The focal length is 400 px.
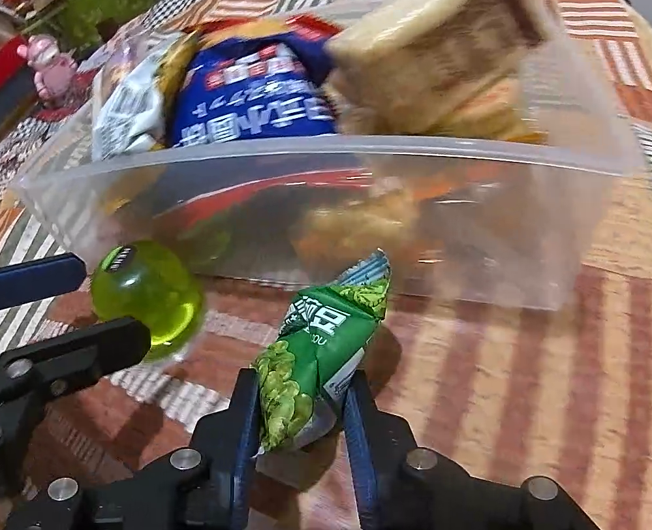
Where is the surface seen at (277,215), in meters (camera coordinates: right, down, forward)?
(-0.016, -0.016, 0.133)

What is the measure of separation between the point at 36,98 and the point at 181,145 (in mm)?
1119

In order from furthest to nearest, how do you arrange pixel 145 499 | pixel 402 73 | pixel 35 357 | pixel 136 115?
pixel 136 115
pixel 402 73
pixel 35 357
pixel 145 499

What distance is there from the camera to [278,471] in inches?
4.59

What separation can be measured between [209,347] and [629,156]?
0.16m

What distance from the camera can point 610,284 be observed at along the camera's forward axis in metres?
0.13

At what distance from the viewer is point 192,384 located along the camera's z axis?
14.4 centimetres

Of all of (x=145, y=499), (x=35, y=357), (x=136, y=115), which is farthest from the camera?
(x=136, y=115)

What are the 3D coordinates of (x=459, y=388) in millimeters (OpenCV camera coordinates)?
(45, 41, 125)

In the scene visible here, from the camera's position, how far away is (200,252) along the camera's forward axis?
0.16 m

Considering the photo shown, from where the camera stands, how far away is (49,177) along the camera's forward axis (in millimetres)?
145

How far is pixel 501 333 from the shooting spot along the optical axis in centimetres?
13.5

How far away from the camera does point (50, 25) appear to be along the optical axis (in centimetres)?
110.5

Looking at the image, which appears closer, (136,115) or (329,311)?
(329,311)

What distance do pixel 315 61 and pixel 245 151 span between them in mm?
63

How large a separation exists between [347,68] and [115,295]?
0.12 metres

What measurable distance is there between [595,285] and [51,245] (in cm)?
33.8

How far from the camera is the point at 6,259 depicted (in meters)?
0.25

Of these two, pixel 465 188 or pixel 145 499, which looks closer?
pixel 145 499

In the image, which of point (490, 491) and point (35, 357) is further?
point (35, 357)

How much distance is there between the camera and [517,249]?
0.12 m

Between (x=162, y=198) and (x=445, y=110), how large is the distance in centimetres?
10.4

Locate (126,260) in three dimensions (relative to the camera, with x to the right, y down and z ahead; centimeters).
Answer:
(-7.9, -0.3, 14.7)
